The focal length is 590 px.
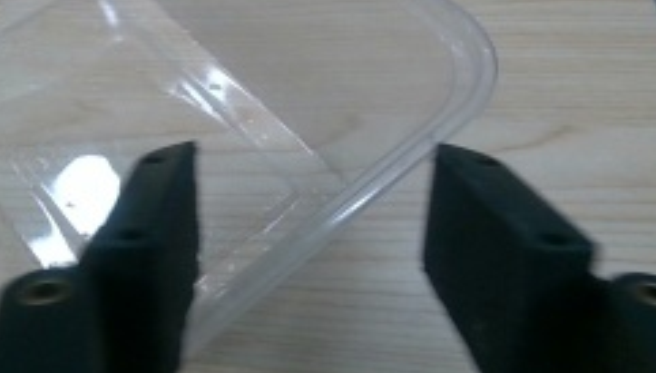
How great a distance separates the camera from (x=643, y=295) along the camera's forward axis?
74 mm

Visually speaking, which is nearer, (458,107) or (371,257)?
(371,257)

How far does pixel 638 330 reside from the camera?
0.222 ft

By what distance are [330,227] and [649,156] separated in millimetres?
99

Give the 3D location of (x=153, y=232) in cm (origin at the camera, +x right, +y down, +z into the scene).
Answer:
(-2.2, 0.6, 7.3)

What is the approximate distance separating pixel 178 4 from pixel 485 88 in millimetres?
107

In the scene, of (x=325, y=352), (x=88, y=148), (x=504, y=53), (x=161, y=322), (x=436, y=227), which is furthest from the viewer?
(x=504, y=53)

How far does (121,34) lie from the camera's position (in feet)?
0.632

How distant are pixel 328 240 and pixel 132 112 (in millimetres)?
73

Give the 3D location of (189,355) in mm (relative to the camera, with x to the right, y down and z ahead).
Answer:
(-35, 42, 147)

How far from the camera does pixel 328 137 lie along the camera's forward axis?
0.181 metres

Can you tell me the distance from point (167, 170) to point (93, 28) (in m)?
0.128

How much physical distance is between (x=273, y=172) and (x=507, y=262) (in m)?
0.102

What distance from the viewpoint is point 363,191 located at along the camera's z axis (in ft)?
0.568

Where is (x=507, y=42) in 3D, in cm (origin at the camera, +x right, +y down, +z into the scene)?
(5.9, -4.9, 20.5)

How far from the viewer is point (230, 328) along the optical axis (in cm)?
15.1

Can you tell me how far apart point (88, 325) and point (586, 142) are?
0.166 meters

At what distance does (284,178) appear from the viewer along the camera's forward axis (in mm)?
173

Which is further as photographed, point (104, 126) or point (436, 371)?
point (104, 126)

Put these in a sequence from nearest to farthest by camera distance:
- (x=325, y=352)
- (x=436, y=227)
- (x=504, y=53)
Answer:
(x=436, y=227) → (x=325, y=352) → (x=504, y=53)

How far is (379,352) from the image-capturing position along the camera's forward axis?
0.152 m

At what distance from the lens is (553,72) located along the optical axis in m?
0.201

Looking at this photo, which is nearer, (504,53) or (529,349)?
(529,349)
